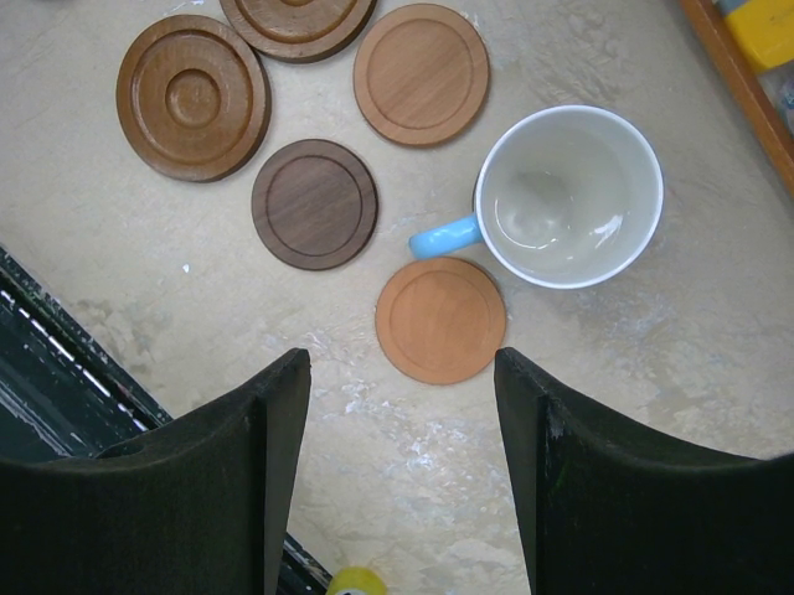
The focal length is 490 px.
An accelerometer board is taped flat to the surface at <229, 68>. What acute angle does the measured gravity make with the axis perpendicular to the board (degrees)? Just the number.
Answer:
2
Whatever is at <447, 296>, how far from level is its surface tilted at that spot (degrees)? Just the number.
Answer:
0
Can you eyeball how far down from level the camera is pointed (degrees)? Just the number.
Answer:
80
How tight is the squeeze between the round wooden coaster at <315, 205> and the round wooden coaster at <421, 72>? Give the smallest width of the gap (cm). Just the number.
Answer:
2.3
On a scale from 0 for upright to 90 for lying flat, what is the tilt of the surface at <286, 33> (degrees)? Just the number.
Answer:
87
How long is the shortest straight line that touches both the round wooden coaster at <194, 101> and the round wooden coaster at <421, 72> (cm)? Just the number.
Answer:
5.7
